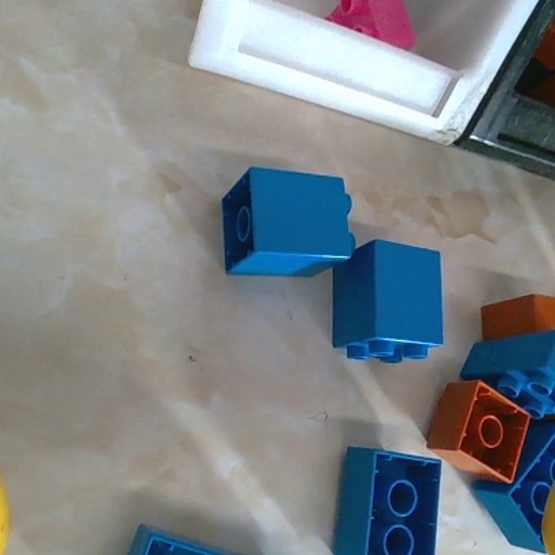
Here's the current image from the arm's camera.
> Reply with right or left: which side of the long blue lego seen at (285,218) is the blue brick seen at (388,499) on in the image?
right
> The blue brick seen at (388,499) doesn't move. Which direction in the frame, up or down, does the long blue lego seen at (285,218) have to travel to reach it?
down
